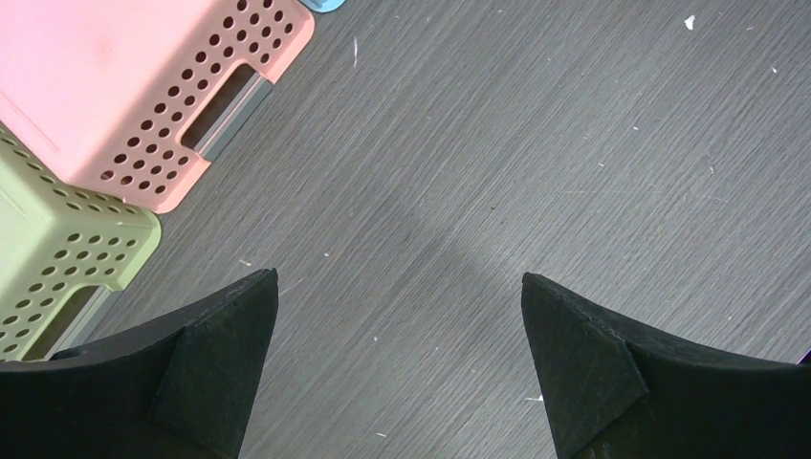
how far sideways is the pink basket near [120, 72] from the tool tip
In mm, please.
That's 178 millimeters to the left.
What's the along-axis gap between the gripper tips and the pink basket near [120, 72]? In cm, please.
16.2 centimeters from the fingertips.
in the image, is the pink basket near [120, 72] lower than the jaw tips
No.
